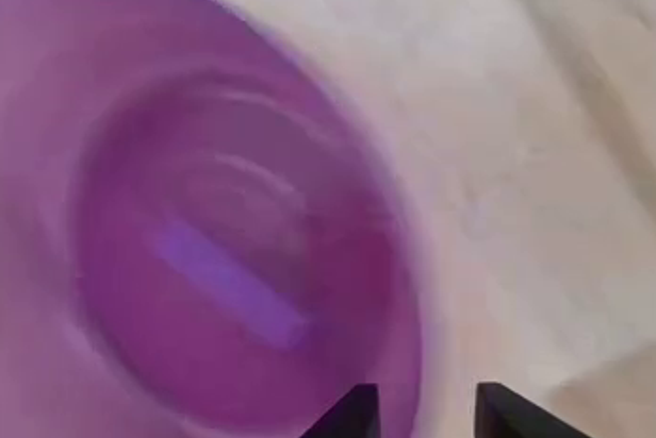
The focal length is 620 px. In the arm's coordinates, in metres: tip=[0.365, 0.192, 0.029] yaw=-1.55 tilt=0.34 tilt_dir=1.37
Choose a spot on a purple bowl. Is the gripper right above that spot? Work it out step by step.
Purple bowl: pixel (132, 280)
Spot straight below the gripper: (473, 342)
Gap right in the image ≈ -0.088 m
Gap up in the image ≈ 0.009 m
Image right, in the arm's axes = (cos(yaw), sin(yaw)) = (cos(-1.55), sin(-1.55)) = (0.021, -1.000)
Image up, in the arm's axes = (-sin(yaw), cos(yaw)) = (1.000, 0.021)
Move = gap right × image right + gap up × image up = -0.088 × (0.021, -1.000) + 0.009 × (1.000, 0.021) = (0.007, 0.088) m
Target = tip + move = (0.365, 0.192) + (0.007, 0.088) = (0.372, 0.280) m
Length of the move = √(0.007² + 0.088²) = 0.088 m
Lined up (within 0.02 m)? 0.088 ≥ 0.02, so no
